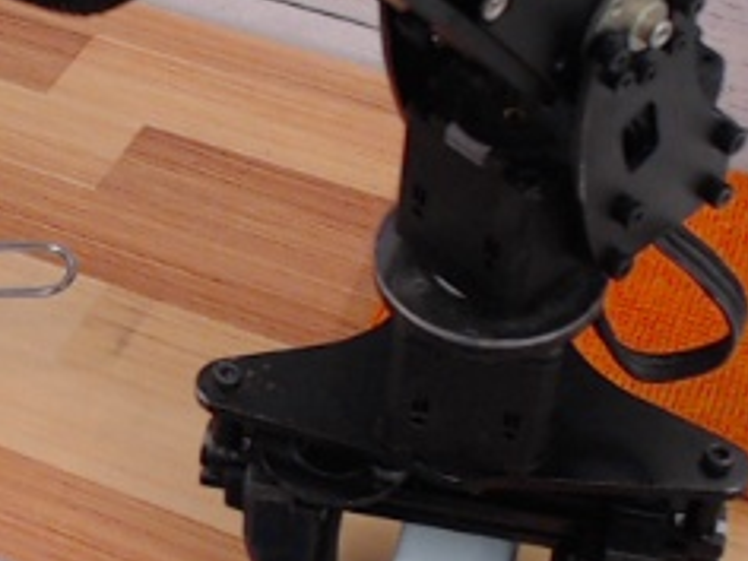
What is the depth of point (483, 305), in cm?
32.0
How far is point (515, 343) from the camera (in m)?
0.317
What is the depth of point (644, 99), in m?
0.281
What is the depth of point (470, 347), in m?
0.318
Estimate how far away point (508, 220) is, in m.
0.303
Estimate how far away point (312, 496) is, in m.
0.375
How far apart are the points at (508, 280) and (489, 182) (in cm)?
1.9
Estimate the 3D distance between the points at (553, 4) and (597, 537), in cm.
14.3
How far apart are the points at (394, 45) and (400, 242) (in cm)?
3.8
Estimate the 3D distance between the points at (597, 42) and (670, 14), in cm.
1.6
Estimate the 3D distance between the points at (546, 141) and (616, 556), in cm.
9.8
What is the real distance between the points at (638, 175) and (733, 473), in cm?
8.3
